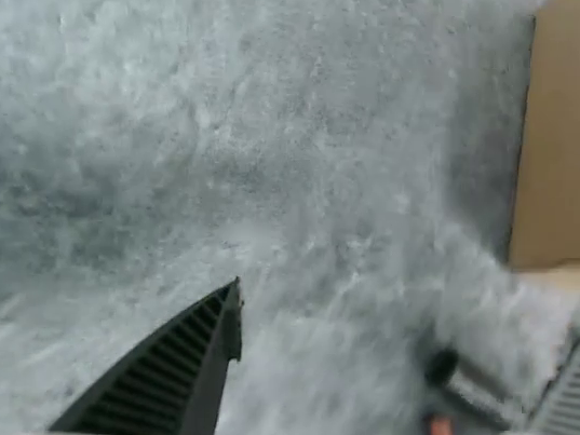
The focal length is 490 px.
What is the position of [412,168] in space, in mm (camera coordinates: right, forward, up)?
(53, 216, 21)

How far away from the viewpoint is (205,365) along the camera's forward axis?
0.10 meters

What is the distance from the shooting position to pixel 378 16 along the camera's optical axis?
0.760ft

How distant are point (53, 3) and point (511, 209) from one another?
0.21 m

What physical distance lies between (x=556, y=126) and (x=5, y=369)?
0.23 m

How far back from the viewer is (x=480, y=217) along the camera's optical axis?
220mm

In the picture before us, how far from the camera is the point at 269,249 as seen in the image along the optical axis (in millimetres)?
188

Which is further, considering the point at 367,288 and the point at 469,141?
the point at 469,141

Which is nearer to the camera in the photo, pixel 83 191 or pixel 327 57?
pixel 83 191

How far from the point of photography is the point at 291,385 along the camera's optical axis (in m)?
0.18

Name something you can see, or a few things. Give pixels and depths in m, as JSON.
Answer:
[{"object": "loose sleeve", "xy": [471, 386], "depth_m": 0.184}]

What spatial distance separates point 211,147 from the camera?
19.1 centimetres

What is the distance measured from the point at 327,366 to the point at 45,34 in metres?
0.17

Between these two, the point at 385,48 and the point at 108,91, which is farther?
the point at 385,48

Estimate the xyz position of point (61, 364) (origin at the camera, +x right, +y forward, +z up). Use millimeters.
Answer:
(-76, 159, -49)

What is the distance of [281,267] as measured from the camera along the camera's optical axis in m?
0.19

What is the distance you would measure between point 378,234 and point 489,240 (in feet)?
0.17

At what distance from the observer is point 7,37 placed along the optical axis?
17.8 cm
